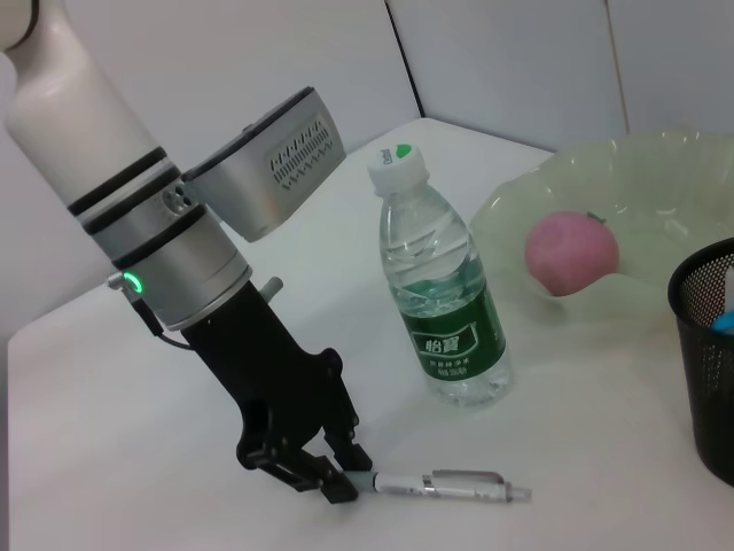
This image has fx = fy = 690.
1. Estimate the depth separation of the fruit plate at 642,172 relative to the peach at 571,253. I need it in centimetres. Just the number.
8.4
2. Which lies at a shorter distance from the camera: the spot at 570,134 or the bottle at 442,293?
bottle at 442,293
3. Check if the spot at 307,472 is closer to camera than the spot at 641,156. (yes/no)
Yes.
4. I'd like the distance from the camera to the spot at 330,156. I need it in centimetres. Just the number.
37.7
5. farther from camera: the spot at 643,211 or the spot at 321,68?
spot at 321,68
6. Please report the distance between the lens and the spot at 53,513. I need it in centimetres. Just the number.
52.1
